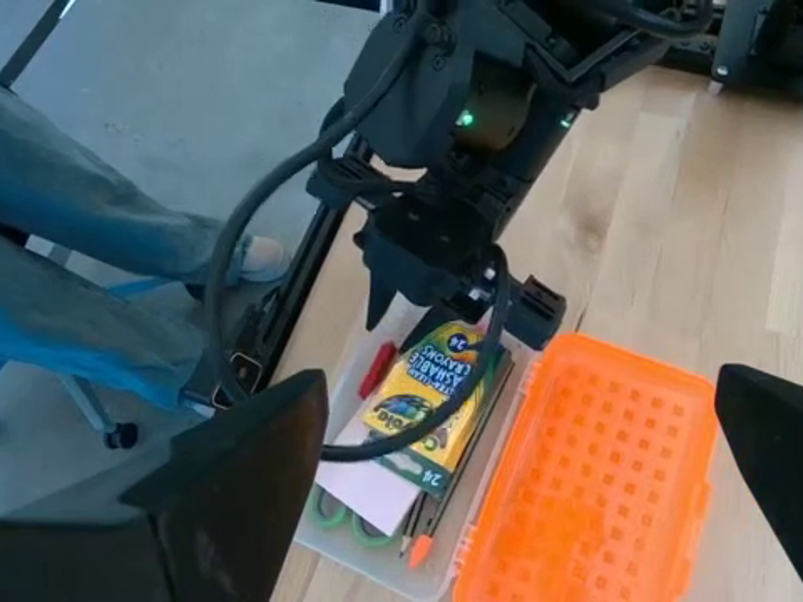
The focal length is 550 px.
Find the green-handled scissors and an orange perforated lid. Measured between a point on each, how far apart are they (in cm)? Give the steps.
Green-handled scissors: pixel (333, 512), depth ≈ 40.4 cm
Orange perforated lid: pixel (586, 534), depth ≈ 39.5 cm
Difference in the image plane ≈ 18.6 cm
Depth difference = 40.4 − 39.5 = 0.9 cm
Total distance = √(difference in the image plane² + depth difference²) = √(18.6² + 0.9²) = 18.6 cm
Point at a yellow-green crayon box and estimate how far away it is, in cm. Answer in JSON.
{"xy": [430, 368], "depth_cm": 40.4}
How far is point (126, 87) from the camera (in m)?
1.663
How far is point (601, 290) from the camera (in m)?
0.468
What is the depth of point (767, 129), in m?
0.513
